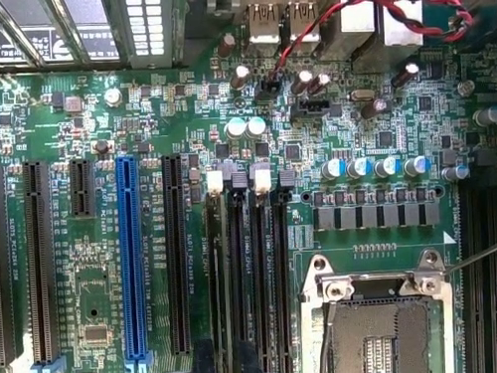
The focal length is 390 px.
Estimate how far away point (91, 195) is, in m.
0.18
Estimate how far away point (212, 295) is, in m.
0.18
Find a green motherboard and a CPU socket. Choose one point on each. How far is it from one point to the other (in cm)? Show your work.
Green motherboard: at (89, 299), depth ~ 18.4 cm
CPU socket: at (378, 348), depth ~ 18.9 cm
Offset across the image ~ 14.1 cm
Depth offset = 18.9 - 18.4 = 0.5 cm
Total distance = sqrt(offset across the image**2 + depth offset**2) = sqrt(14.1**2 + 0.5**2) = 14.1 cm
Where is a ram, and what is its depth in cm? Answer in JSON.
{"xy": [226, 299], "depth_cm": 18.4}
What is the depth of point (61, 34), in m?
0.15
